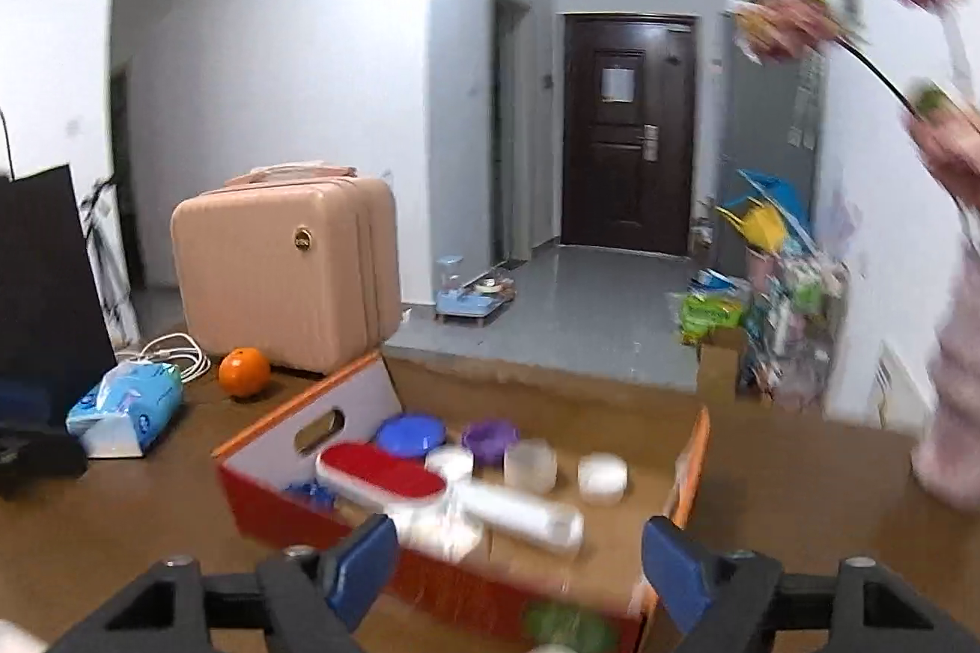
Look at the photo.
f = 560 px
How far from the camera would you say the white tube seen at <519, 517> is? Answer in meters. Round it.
0.39
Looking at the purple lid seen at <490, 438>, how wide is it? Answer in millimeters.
46
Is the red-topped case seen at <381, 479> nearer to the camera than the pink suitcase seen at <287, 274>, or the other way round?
red-topped case
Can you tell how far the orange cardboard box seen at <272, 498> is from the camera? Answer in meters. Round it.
0.34
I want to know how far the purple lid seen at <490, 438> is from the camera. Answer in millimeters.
503
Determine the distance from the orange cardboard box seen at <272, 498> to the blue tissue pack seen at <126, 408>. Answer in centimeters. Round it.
28
